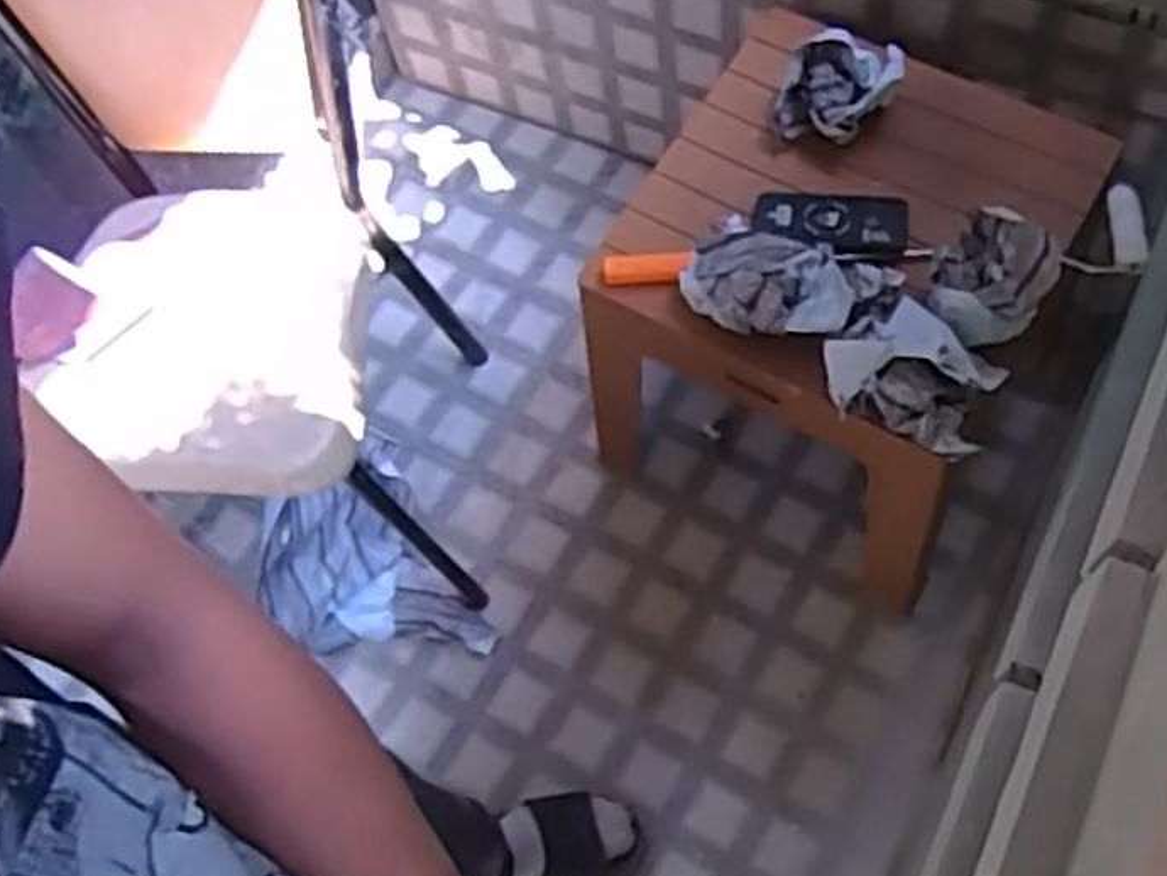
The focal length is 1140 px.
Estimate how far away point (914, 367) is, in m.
1.079
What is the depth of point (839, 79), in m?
1.257
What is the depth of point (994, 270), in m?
1.088
